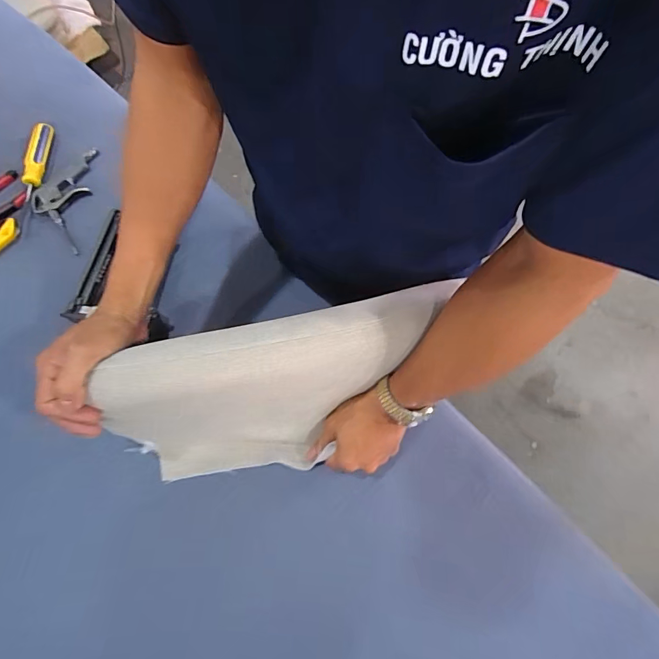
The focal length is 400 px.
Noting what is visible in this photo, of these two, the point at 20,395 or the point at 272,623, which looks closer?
the point at 272,623

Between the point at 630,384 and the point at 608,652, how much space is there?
1125 millimetres

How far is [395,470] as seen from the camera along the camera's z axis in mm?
512

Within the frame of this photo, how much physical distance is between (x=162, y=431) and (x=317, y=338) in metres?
0.21

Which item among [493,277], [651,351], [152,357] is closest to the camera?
[493,277]

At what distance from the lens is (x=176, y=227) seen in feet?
1.25

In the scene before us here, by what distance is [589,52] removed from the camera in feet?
0.52

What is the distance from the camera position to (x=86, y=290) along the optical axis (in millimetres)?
528

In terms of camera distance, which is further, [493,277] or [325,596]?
[325,596]

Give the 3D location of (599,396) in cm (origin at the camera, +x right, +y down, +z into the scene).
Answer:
(84.3, 20.7, 134.9)

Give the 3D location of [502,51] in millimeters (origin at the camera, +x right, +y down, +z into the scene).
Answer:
(66, -108, 157)

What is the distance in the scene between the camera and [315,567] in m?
0.48

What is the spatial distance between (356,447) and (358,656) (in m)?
0.21

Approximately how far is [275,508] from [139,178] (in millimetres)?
404

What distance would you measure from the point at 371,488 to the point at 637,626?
30.6 cm

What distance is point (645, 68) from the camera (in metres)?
0.15

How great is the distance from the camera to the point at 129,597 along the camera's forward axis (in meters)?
0.44

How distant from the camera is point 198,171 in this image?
1.218 feet

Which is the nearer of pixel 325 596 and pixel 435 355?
pixel 435 355

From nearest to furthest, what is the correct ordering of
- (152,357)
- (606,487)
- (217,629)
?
(152,357) < (217,629) < (606,487)

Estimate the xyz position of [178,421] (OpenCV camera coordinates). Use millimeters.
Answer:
(-154, 92, 399)

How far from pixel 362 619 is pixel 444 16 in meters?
0.53

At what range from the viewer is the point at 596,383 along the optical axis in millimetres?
1359
